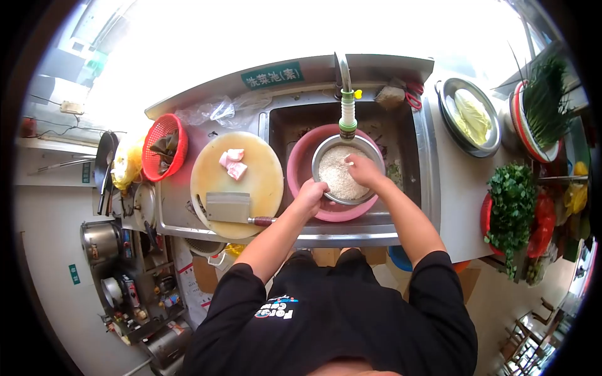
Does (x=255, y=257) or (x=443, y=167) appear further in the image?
(x=443, y=167)

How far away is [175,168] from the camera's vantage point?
624 mm

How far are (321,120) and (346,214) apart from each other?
60.0cm

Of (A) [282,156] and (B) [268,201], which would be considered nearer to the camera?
(B) [268,201]

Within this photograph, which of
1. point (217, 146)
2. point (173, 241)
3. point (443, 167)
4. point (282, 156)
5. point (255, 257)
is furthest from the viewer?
point (173, 241)

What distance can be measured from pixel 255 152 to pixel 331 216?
1.130ft

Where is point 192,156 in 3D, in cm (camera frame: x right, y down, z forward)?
(-47.9, -15.5, 70.1)

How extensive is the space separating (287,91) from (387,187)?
0.461 m

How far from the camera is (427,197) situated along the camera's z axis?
54.6cm

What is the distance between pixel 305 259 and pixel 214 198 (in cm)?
41.9

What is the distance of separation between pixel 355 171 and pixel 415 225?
20.1 centimetres

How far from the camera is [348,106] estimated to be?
37.0cm

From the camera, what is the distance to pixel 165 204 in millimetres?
707

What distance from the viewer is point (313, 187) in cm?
46.7

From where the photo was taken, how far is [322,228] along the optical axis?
65.9 cm

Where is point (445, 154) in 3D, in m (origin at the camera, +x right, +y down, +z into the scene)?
(0.473, -0.133, 0.528)

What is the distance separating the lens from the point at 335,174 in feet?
1.846

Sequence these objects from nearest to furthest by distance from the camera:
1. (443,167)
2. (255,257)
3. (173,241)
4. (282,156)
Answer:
(255,257), (443,167), (282,156), (173,241)

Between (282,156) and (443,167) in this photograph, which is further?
(282,156)

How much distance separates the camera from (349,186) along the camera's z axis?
55.2 cm

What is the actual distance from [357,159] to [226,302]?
17.33 inches

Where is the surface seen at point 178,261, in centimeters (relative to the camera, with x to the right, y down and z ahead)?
(-132.5, 70.6, 159.3)

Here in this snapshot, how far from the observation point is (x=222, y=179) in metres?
0.624
